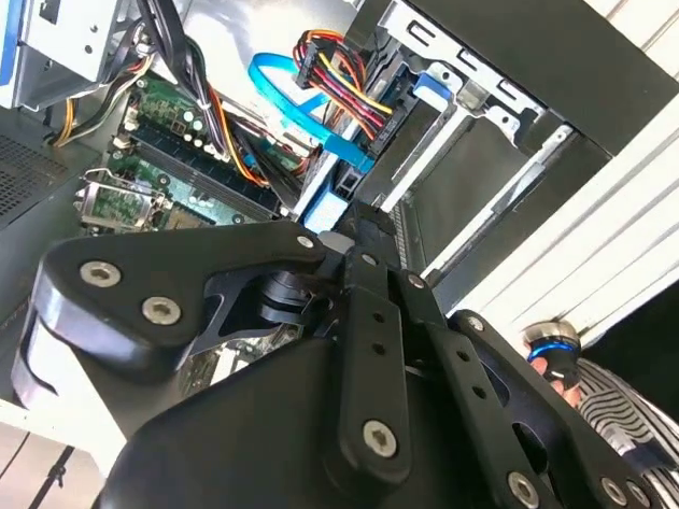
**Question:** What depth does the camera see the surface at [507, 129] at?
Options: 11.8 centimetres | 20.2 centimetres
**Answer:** 20.2 centimetres

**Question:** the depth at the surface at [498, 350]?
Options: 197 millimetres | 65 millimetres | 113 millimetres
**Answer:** 113 millimetres

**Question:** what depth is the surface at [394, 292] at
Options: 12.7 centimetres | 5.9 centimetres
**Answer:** 12.7 centimetres

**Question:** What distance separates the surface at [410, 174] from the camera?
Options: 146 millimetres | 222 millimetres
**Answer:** 222 millimetres

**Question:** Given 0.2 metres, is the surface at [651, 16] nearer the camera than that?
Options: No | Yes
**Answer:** No

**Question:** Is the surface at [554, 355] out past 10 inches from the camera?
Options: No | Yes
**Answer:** Yes

